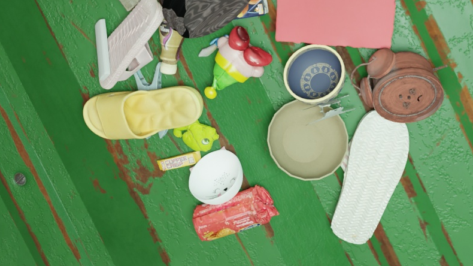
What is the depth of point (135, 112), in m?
1.057
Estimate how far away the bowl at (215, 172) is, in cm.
109.9
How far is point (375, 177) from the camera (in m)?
1.014
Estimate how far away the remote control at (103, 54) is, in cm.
111.3
